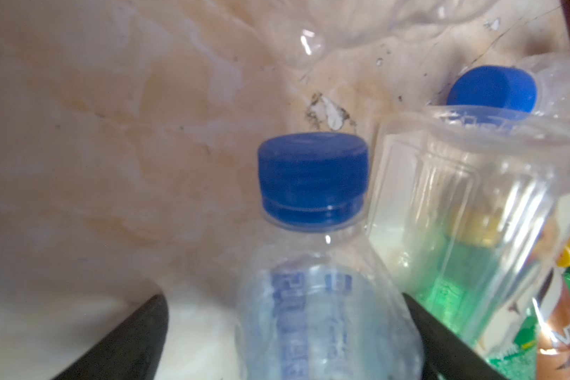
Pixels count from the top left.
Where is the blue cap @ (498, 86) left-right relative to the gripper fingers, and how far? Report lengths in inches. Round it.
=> right 4
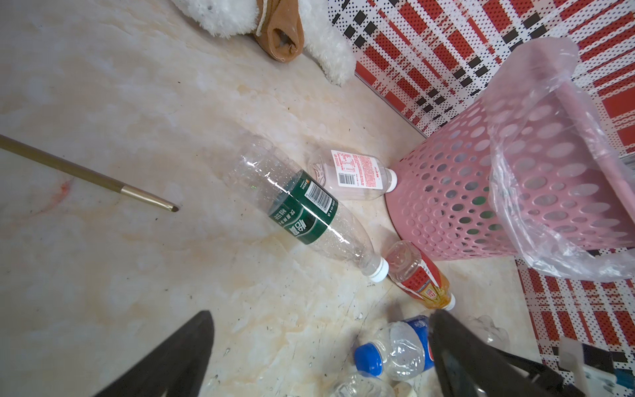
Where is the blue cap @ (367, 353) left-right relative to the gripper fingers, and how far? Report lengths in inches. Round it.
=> right 2
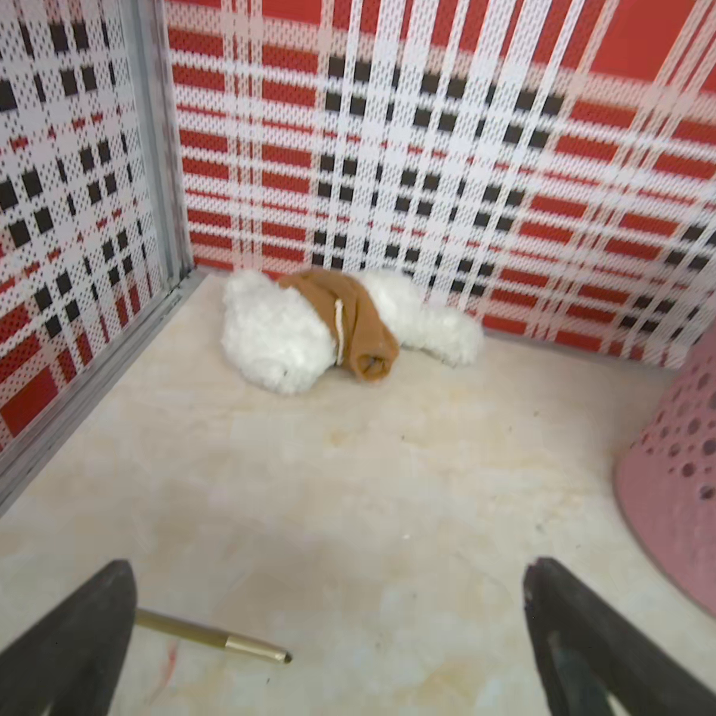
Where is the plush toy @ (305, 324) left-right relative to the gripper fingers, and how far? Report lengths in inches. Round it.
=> left 1
